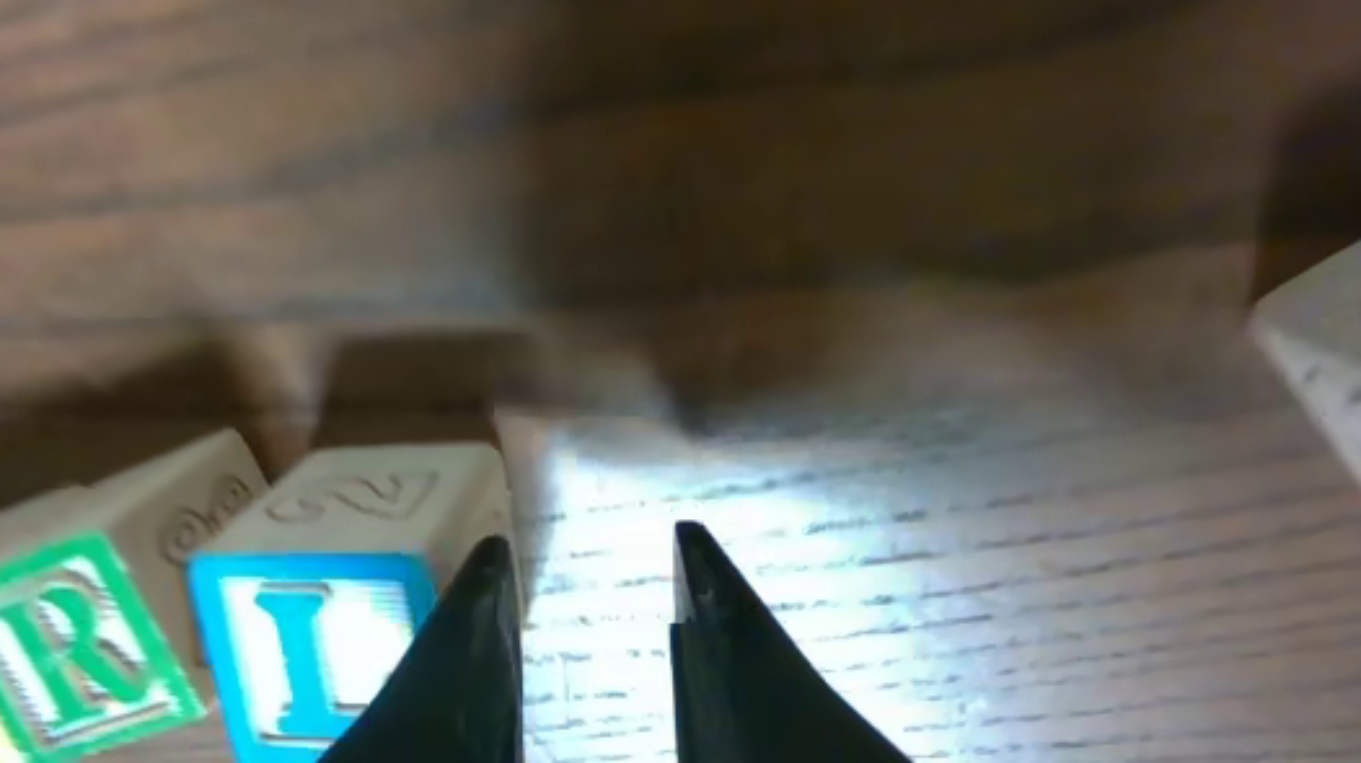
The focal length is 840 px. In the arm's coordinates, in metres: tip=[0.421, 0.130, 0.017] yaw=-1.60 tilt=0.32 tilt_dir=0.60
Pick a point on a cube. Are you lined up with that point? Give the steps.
Cube: at (322, 575)
Spot straight below the gripper: (600, 518)
Error right in the picture ≈ -0.025 m
Error up in the picture ≈ 0.005 m (measured parallel to the ground, though from here the point appears below the landing spot)
Picture right, in the arm's axes = (cos(yaw), sin(yaw)) = (cos(-1.60), sin(-1.60)) = (-0.029, -1.000)
Picture up, in the arm's axes = (-sin(yaw), cos(yaw)) = (1.000, -0.029)
Move = error right · picture right + error up · picture up = -0.025 · (-0.029, -1.000) + 0.005 · (1.000, -0.029) = (0.006, 0.025) m
New position = tip + move = (0.421, 0.130) + (0.006, 0.025) = (0.427, 0.155) m
Length of the move = √(0.006² + 0.025²) = 0.026 m
Lined up (within 0.02 m)? 0.026 ≥ 0.02, so no
